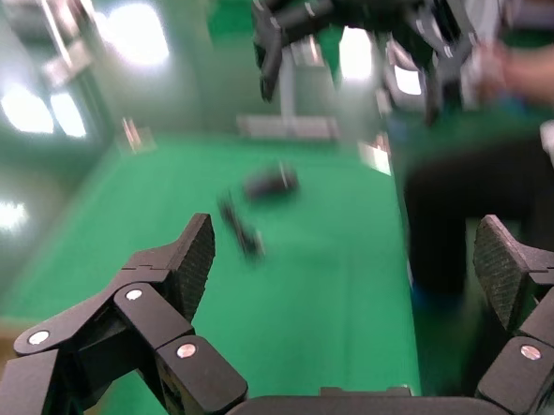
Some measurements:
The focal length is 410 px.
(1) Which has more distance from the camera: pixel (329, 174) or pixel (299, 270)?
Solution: pixel (329, 174)
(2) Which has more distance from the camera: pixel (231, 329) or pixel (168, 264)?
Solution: pixel (231, 329)
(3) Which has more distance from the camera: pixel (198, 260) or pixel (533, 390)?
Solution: pixel (198, 260)
